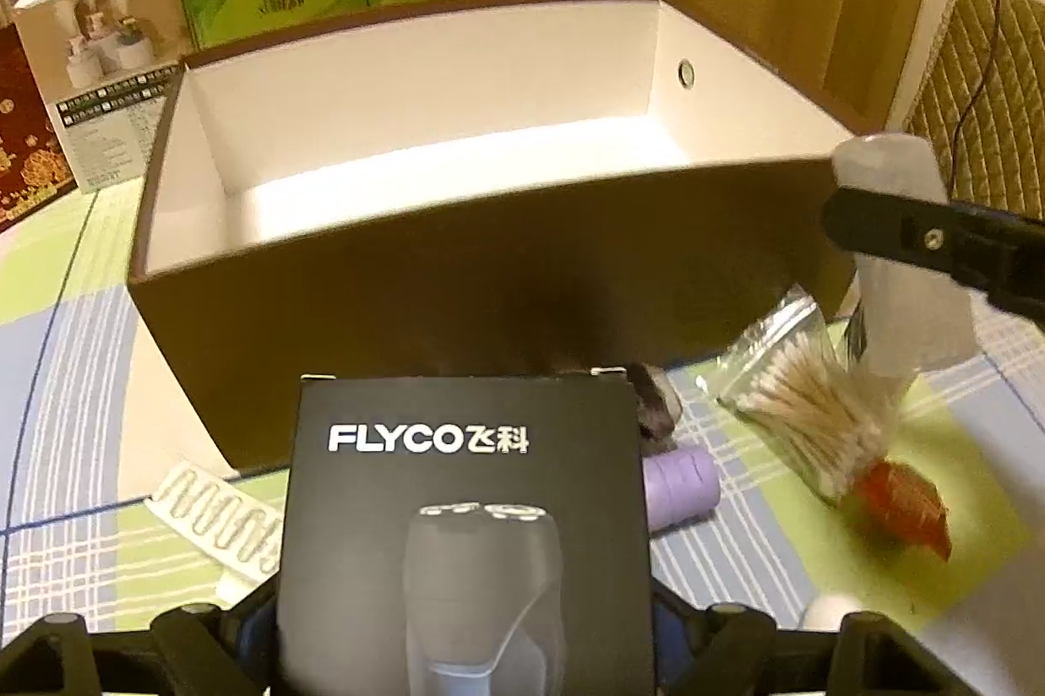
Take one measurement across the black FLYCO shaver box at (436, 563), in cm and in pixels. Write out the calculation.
Physical span: about 6.8 cm
Edges: (281, 567), (647, 559)
Span in pixels = sqrt((647 - 281)^2 + (567 - 559)^2) = 366 px
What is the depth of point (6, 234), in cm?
42.7
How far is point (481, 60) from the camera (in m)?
0.392
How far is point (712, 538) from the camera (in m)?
0.257
